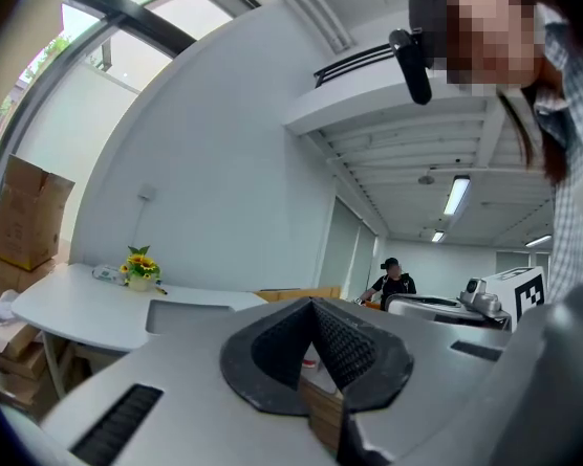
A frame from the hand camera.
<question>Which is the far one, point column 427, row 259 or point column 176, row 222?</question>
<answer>point column 427, row 259</answer>
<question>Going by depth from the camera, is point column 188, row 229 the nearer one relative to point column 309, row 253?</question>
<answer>yes</answer>
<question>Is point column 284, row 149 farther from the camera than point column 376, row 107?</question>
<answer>yes</answer>
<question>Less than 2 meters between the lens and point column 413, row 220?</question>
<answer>no</answer>
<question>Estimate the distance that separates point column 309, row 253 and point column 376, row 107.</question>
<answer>about 1.75 meters</answer>
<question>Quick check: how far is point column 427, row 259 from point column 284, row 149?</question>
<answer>about 5.06 meters</answer>
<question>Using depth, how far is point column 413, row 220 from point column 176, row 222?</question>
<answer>about 4.68 meters</answer>
